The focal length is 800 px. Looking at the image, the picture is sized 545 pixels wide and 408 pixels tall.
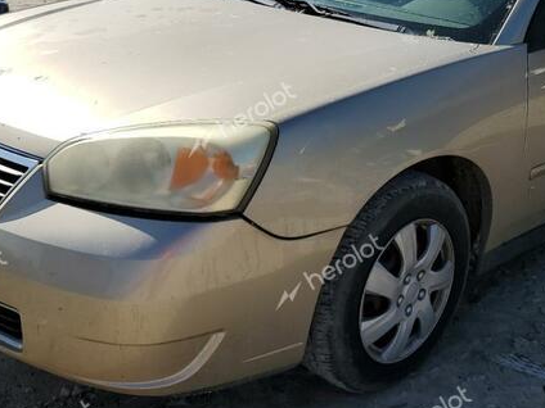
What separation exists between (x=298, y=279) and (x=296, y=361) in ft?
1.02

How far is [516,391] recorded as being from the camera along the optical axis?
2781 mm

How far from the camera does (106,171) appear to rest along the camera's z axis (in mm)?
2103

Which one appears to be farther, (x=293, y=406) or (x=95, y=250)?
(x=293, y=406)

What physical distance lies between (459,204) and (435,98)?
16.0 inches

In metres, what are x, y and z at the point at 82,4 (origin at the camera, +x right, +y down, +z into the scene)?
(-0.81, -0.86, 3.47)

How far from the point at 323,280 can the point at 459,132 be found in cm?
71

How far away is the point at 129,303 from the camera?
6.62ft

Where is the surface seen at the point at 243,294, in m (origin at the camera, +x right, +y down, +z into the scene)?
(-0.07, 0.24, 2.14)

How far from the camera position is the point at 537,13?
287 cm

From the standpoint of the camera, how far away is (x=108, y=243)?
203cm

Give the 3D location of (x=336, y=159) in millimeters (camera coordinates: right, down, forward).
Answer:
(180, -125, 2242)

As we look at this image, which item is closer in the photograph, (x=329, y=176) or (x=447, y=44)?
(x=329, y=176)

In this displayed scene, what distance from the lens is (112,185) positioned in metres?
2.10

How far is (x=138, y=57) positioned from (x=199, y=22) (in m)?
0.46

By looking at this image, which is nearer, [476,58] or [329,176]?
[329,176]

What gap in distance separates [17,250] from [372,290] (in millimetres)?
1062

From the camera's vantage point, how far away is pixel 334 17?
3.00 metres

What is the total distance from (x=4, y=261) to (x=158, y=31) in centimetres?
113

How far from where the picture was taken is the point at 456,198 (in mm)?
2710

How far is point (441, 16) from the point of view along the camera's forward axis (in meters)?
2.92
